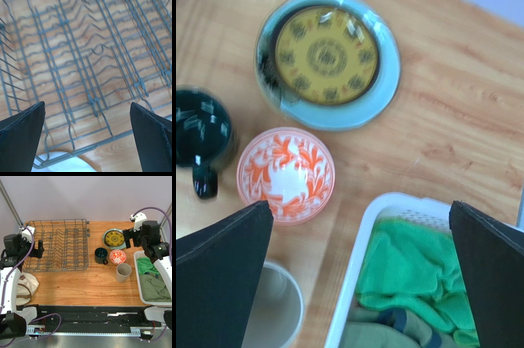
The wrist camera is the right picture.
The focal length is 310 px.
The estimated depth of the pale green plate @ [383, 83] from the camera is 43.5 centimeters.
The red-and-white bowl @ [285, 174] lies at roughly 41.7 centimeters from the camera.
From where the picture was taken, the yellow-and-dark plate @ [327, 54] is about 43.6 centimeters away.
